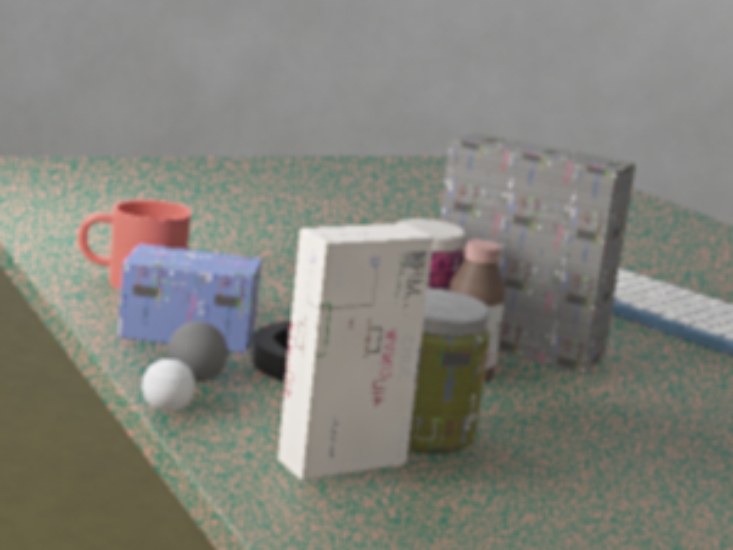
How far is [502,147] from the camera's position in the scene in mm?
1273

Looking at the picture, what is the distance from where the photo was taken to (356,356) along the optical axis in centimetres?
97.0

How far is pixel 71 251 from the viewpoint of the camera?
1.473m

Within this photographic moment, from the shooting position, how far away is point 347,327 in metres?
0.957

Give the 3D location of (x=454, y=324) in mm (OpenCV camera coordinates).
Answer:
(68, 39, 1018)

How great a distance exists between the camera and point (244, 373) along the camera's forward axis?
1172 mm

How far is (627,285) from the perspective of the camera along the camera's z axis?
1527mm

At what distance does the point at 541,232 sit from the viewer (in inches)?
49.58

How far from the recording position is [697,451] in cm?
112.0

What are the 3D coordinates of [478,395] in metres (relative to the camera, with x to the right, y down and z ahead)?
(0.089, 0.096, 1.054)

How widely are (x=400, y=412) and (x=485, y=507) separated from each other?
9.7 centimetres

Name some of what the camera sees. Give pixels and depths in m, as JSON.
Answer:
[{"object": "box", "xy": [354, 349], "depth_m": 0.967}, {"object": "jar", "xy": [449, 373], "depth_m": 1.026}, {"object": "ball", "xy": [200, 349], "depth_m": 1.110}]

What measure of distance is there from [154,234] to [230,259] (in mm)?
123

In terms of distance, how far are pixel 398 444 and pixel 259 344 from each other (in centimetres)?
21.5
